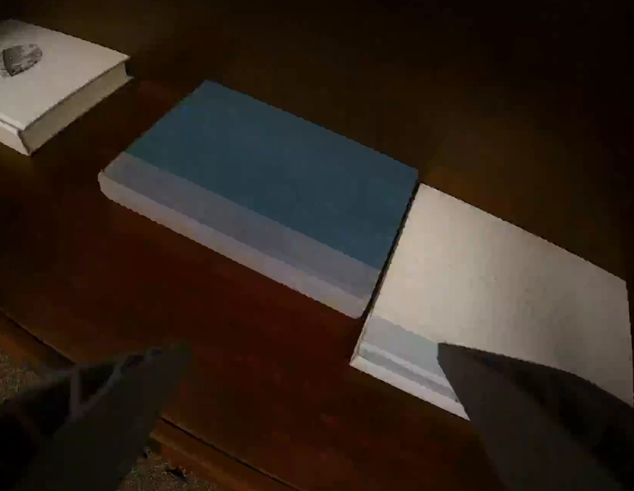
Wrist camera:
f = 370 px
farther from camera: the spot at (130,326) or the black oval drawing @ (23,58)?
the black oval drawing @ (23,58)

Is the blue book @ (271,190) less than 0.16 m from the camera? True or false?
false

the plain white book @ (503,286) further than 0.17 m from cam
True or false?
true

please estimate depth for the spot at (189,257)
0.296 m

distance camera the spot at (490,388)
0.085 m

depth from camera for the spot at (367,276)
0.279 m

